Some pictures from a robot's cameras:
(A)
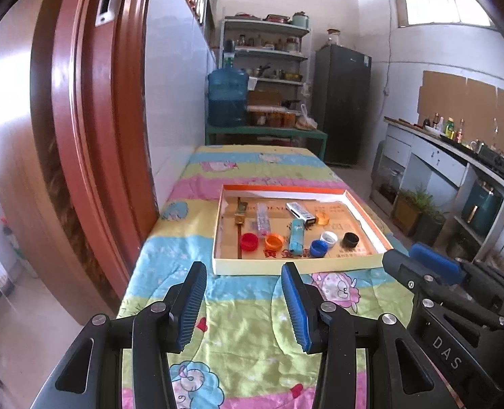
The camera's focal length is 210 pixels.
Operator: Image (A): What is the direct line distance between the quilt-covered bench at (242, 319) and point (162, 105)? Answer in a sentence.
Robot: Point (162, 105) lies at a distance from the quilt-covered bench at (242, 319) of about 43.1 cm.
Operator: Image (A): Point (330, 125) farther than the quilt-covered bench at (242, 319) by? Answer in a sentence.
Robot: Seen from the camera, point (330, 125) lies further off than the quilt-covered bench at (242, 319) by about 193.6 cm.
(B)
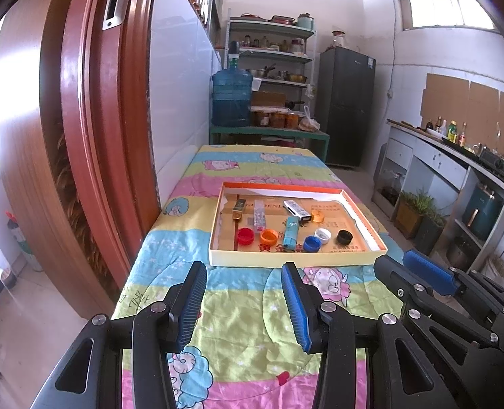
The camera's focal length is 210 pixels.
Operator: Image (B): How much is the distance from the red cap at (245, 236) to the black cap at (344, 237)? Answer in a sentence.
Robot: The Euclidean distance from the red cap at (245, 236) to the black cap at (344, 237) measures 18.6 cm.
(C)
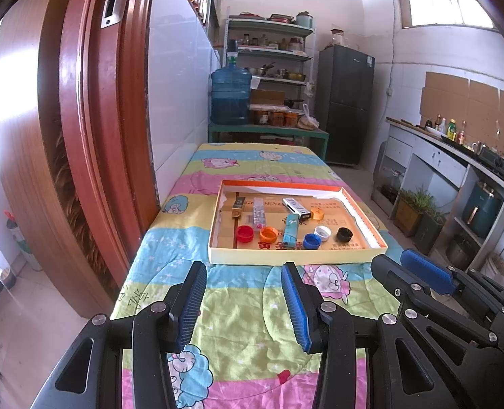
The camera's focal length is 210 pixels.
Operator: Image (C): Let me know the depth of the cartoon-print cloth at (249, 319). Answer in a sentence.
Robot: Seen from the camera, the cartoon-print cloth at (249, 319) lies at a depth of 22.3 cm.
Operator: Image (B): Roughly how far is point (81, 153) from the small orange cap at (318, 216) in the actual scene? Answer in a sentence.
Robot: Measured in 3D, the distance from point (81, 153) to the small orange cap at (318, 216) is 45.8 cm.
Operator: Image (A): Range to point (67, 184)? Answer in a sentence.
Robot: The range from the camera to point (67, 184) is 26.0 cm.
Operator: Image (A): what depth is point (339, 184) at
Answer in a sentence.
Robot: From where the picture was taken, point (339, 184) is about 59.4 cm away.
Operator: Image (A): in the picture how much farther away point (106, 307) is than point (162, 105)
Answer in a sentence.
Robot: Behind point (162, 105), at a greater camera distance, sits point (106, 307), by 6.6 cm.
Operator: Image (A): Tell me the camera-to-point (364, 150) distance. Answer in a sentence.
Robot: Point (364, 150) is at a depth of 235.9 cm.
